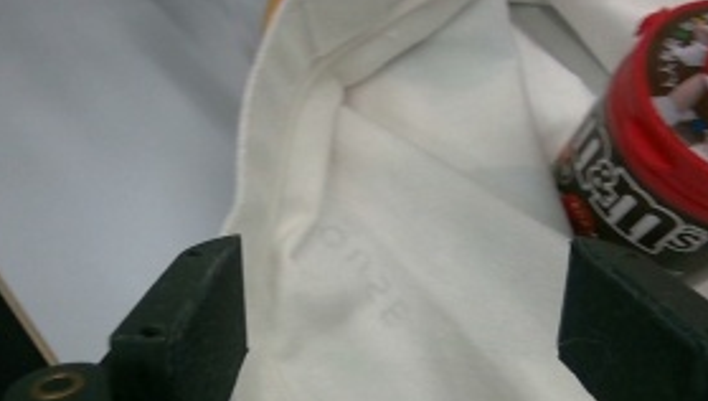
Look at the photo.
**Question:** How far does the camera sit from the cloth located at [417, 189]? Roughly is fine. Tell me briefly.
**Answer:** 0.17 metres from the camera.

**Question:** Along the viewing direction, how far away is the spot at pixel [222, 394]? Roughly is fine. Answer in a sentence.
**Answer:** I'd estimate 0.08 metres.

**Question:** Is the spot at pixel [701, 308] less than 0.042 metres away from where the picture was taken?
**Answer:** Nope

